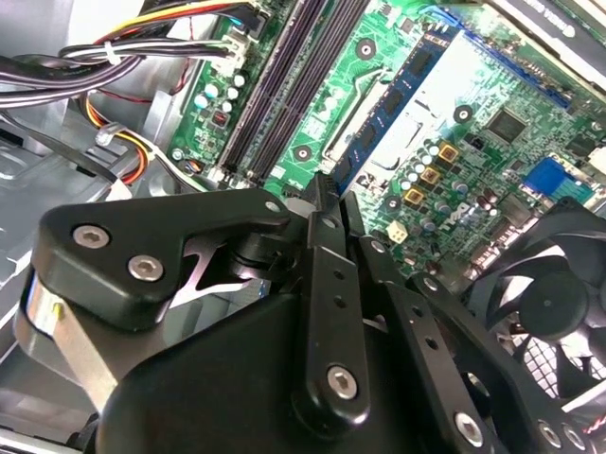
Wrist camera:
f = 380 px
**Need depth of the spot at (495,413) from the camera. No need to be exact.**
3 inches.

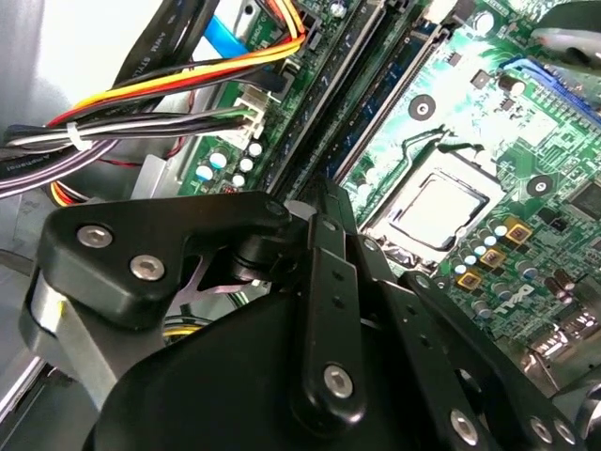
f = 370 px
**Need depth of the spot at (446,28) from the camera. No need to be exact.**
5 inches.

